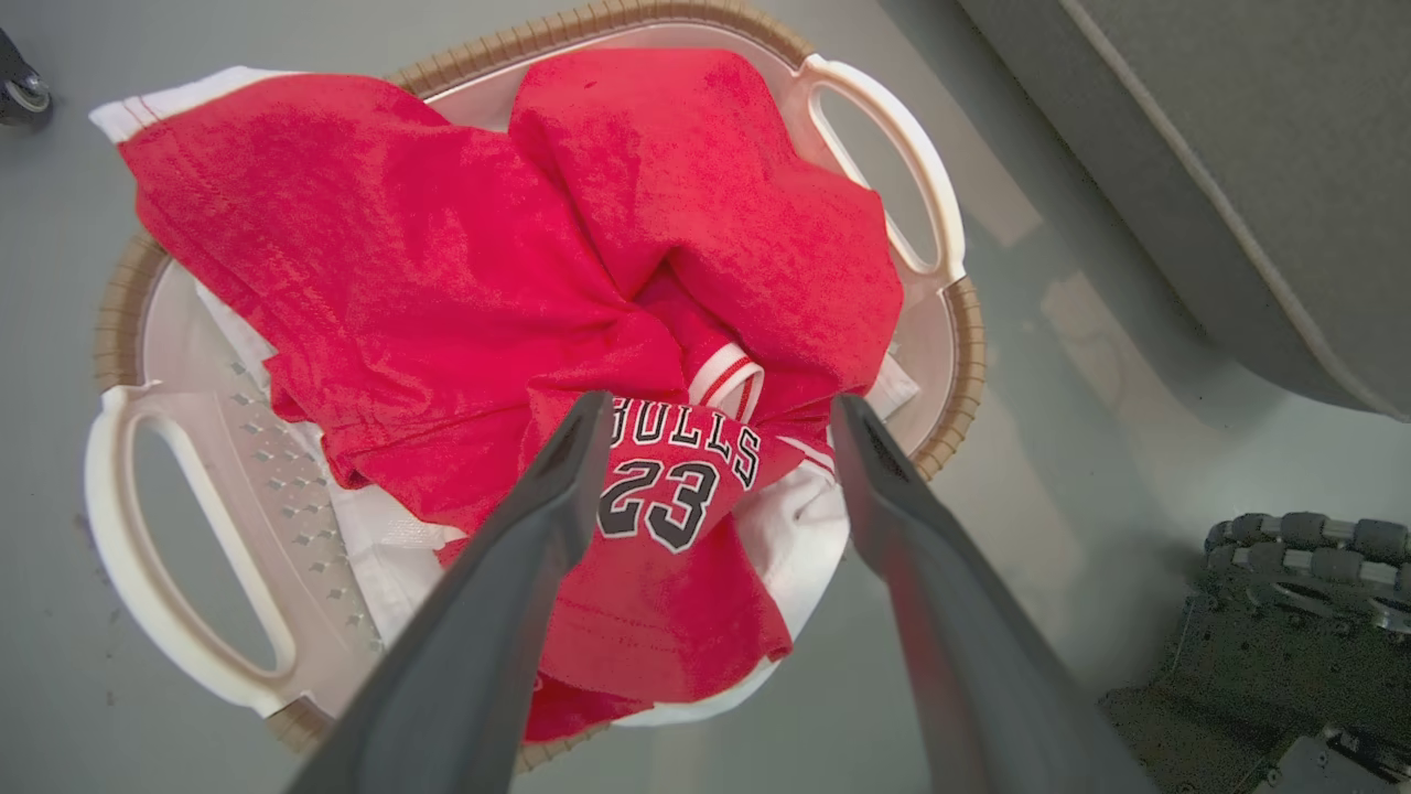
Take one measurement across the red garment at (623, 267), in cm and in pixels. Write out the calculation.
Actual size ≈ 22.8 cm
Edge pixels: (344, 484), (789, 140)
Apparent size = sqrt((789 - 344)^2 + (484 - 140)^2) = 562 px
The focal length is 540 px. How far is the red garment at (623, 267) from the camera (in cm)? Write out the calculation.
Distance from the camera = focal length * actual size / apparent size = 540 * 22.8 / 562 = 21.9 cm
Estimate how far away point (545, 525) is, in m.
0.076
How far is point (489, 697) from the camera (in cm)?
5.8
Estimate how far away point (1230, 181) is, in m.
0.301
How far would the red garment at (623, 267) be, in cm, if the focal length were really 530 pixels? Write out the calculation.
Distance from the camera = focal length * actual size / apparent size = 530 * 22.8 / 562 = 21.5 cm
